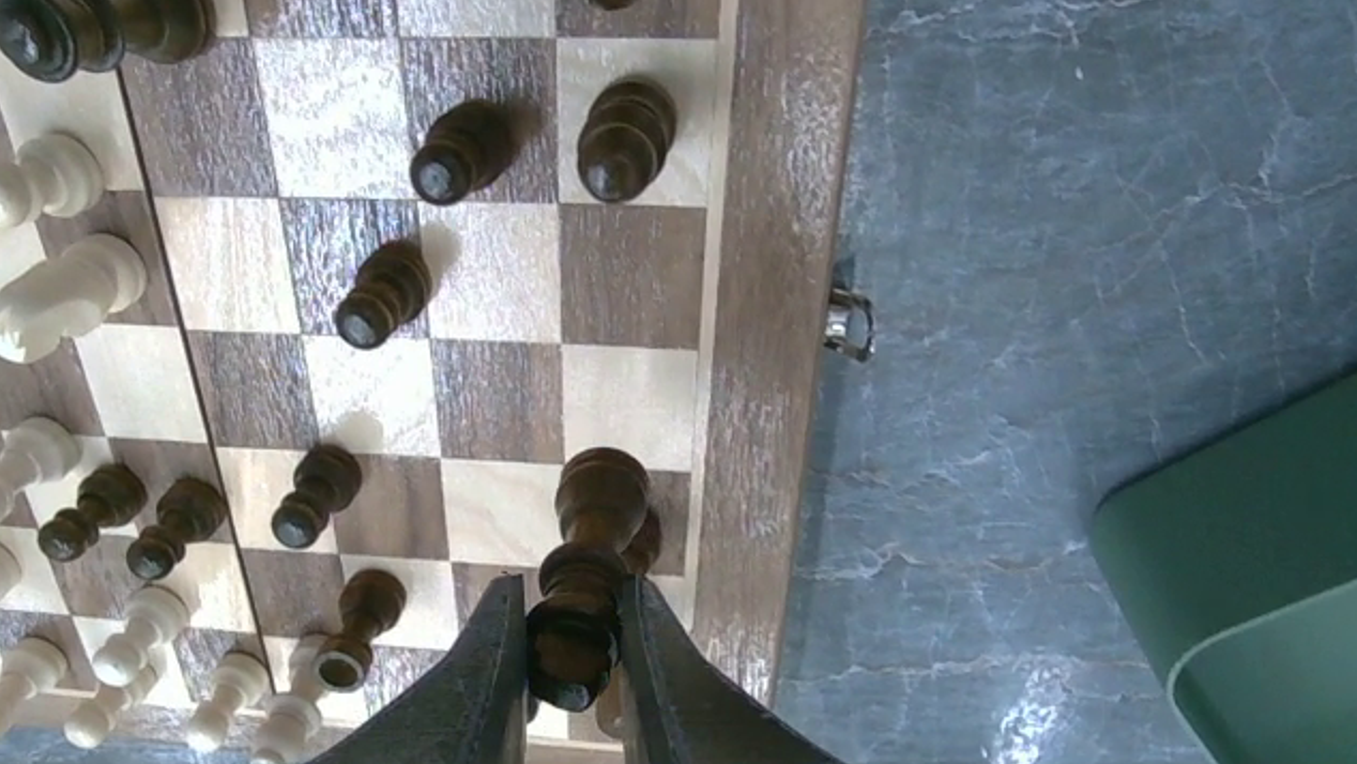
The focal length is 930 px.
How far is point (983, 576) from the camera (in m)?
0.25
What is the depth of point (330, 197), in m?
0.19
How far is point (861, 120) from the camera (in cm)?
19.4
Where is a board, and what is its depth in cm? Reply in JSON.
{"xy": [615, 328], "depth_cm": 19.9}
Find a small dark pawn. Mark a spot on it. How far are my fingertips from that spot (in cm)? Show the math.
Where the fingertips would meet: at (576, 599), depth: about 14.9 cm
Small dark pawn: at (110, 497), depth: about 23.0 cm
Forward = object depth - fingertip depth = 23.0 - 14.9 = 8.1 cm
Right of the fingertips: about -11.8 cm
Down from the fingertips: about -1.6 cm
Total distance = sqrt(forward^2 + right^2 + down^2) = sqrt(8.1^2 + (-11.8)^2 + (-1.6)^2) = 14.4 cm
